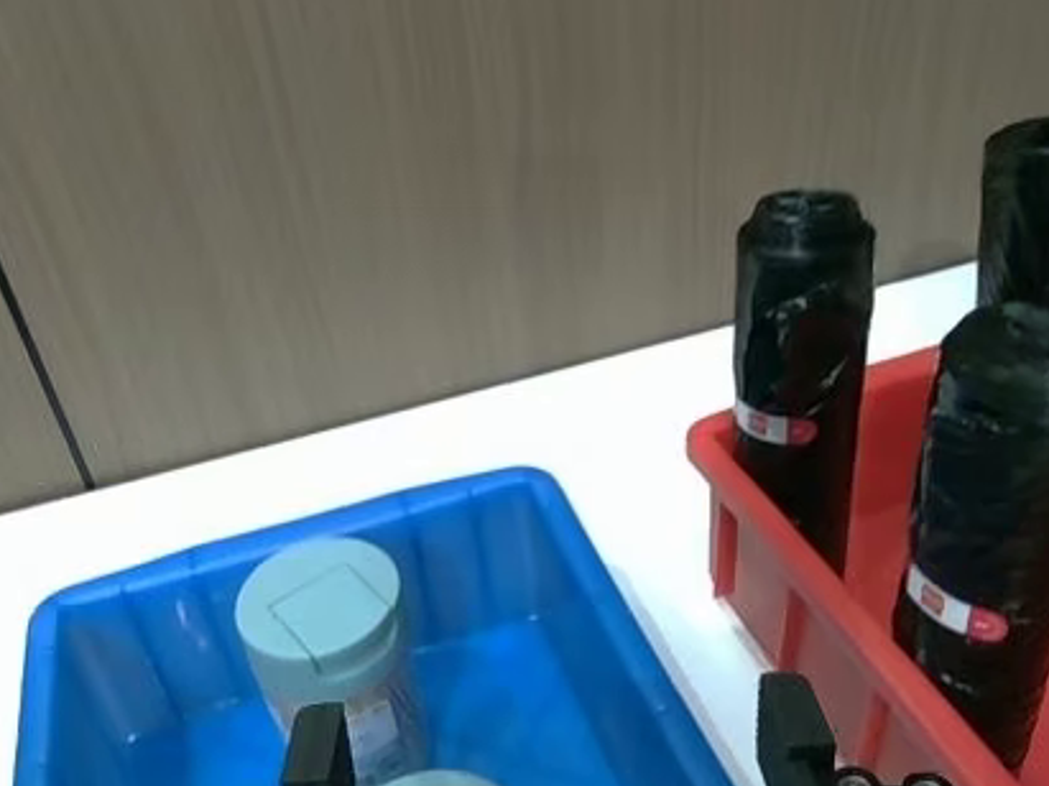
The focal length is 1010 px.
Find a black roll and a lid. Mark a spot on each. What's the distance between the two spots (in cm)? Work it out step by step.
Black roll: at (805, 246), depth ~ 29.6 cm
Lid: at (317, 608), depth ~ 28.8 cm
Offset across the image ~ 17.6 cm
Depth offset = 29.6 - 28.8 = 0.8 cm
Distance = sqrt(offset across the image**2 + depth offset**2) = sqrt(17.6**2 + 0.8**2) = 17.6 cm
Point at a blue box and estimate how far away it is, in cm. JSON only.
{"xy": [146, 731], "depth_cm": 34.8}
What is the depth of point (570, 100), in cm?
46.5
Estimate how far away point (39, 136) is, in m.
0.397
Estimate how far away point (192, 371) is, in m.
0.467
